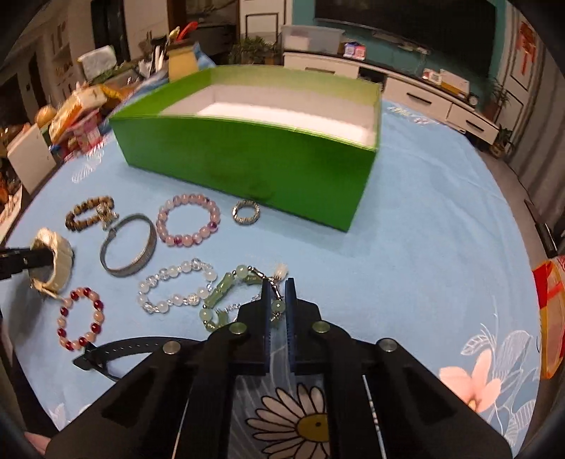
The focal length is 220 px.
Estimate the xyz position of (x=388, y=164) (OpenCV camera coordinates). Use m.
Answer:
(0.130, -0.078, 0.227)

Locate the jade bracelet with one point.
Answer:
(239,296)

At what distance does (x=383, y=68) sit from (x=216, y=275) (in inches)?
73.23

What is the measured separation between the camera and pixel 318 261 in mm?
149

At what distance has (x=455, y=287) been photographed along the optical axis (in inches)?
5.19

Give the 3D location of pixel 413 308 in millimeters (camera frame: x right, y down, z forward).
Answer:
(95, 55, 125)

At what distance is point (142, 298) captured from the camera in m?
0.125

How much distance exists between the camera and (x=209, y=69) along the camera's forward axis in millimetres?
280

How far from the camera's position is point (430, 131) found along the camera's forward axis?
31.4 centimetres

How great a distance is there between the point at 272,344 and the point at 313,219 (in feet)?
0.321

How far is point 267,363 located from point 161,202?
0.578 feet

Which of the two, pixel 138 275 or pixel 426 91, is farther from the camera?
pixel 426 91

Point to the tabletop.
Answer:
(442, 246)

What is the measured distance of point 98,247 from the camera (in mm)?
151

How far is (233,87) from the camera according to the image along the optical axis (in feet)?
0.987

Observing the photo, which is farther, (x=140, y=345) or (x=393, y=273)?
(x=393, y=273)

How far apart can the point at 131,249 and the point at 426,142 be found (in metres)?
0.421

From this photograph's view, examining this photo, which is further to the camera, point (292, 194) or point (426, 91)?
point (426, 91)

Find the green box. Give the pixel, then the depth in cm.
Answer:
(254,155), 14.3 cm

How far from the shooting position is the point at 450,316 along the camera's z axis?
0.118 meters
